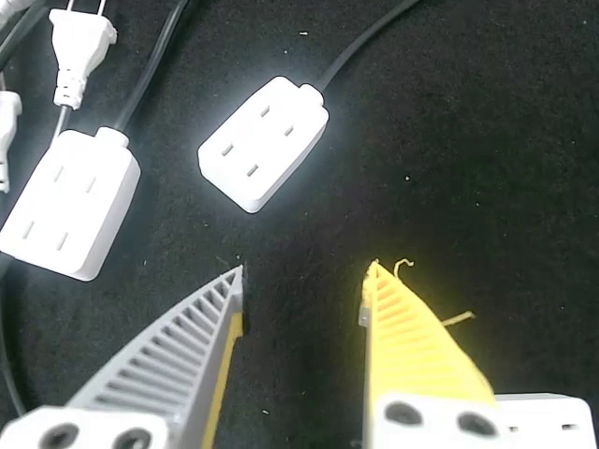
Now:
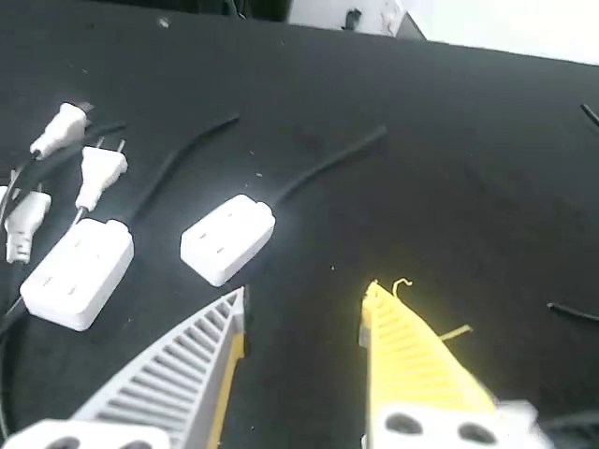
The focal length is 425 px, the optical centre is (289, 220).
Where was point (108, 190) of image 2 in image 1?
[94, 73]
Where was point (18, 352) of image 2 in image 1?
[17, 309]
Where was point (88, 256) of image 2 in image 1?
[76, 190]
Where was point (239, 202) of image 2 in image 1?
[276, 89]
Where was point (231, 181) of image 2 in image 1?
[267, 45]
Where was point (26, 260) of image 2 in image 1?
[5, 189]
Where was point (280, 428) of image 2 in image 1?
[337, 390]
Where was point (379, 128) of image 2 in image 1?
out of view
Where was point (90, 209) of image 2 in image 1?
[75, 107]
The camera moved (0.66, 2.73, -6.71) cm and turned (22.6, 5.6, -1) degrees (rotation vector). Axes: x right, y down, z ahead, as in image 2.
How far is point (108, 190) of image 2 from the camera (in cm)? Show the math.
Same point in image 1: (94, 73)
Lens distortion: small
With the camera's turn undone = (94, 73) rotated by (-22.6, -5.6, 1) degrees = (55, 240)
Shift in x = 55 − 108 = -53 px
Pixels from centre = 55 − 289 = -234 px
Depth = (focal length × move right − pixels from centre × move ahead) / shift = (425 × 0.66 − (-234) × (-6.71)) / (-53) = (280.5 − 1570.14) / (-53) = -1289.64 / (-53) = 24.3 cm
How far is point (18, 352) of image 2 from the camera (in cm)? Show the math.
Same point in image 1: (17, 309)
Lens distortion: small
With the camera's turn undone = (17, 309) rotated by (-22.6, -5.6, 1) degrees = (-112, 522)
Shift in y = 522 − 352 = 170 px
Pixels from centre = 522 − 220 = 302 px
Depth = (focal length × move down − pixels from centre × move ahead) / shift = (425 × 2.73 − 302 × (-6.71)) / 170 = (1160.25 − (-2026.42)) / 170 = 3186.67 / 170 = 18.7 cm
